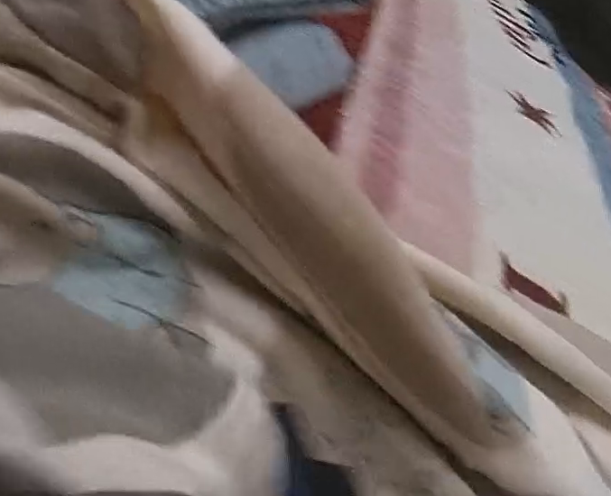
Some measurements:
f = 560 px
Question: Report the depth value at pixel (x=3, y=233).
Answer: Close to 10.4cm.

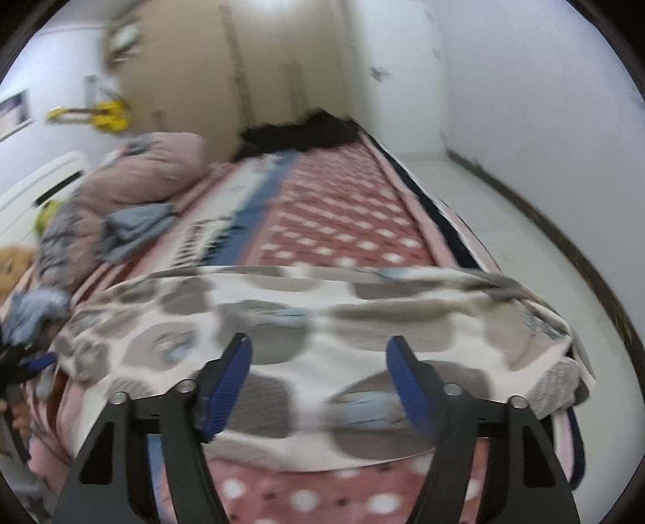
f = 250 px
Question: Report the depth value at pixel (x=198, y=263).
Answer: Close to 40.6cm.

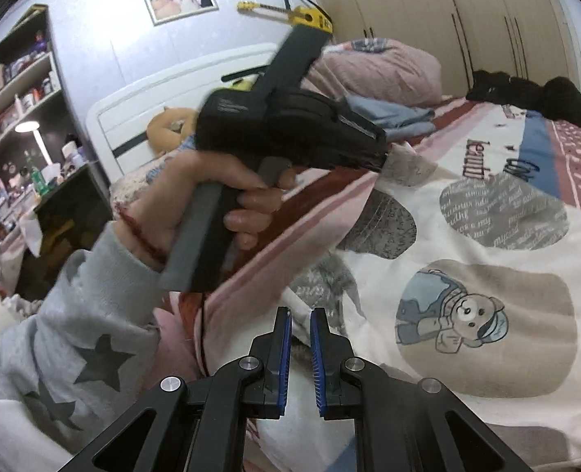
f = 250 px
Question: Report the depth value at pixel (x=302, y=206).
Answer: Close to 34.9cm.

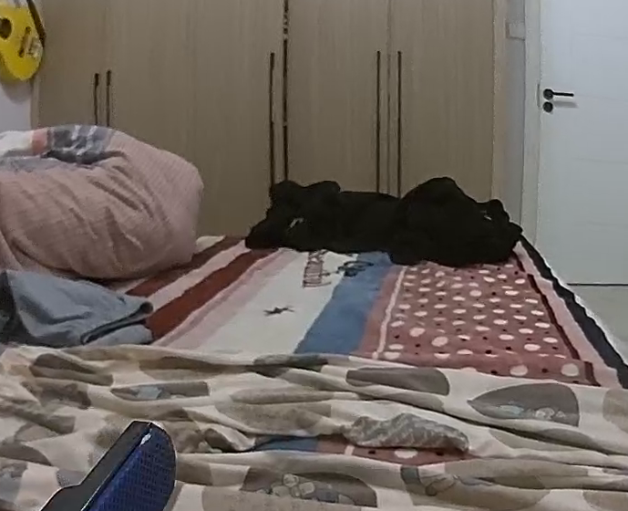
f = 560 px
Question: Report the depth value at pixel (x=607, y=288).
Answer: Close to 263.3cm.

